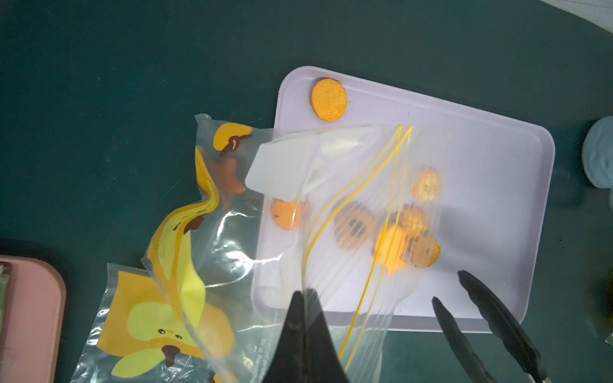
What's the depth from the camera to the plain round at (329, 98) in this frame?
0.238 m

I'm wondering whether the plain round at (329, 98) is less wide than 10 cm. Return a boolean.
true

